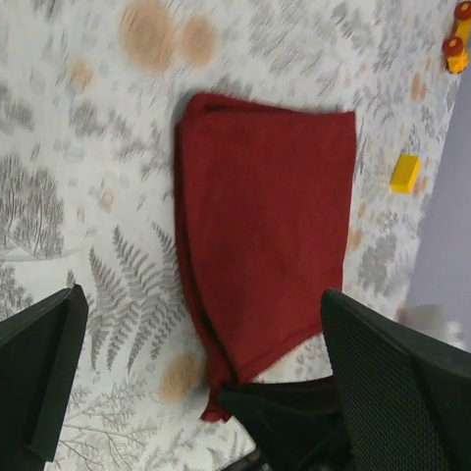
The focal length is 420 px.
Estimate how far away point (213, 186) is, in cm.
30.0
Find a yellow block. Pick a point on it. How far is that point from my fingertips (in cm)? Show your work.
Where the fingertips would meet: pixel (199, 293), depth ≈ 14.9 cm
Yellow block: pixel (407, 167), depth ≈ 59.5 cm
Forward = object depth − fingertip depth = 59.5 − 14.9 = 44.6 cm
Right of the fingertips ≈ 28.8 cm
Down from the fingertips ≈ -12.2 cm
Total distance = √(forward² + right² + down²) = √(44.6² + 28.8² + (-12.2)²) = 54.5 cm
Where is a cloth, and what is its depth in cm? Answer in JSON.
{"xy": [263, 156], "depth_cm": 33.8}
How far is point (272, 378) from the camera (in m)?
0.447
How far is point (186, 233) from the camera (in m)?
0.290
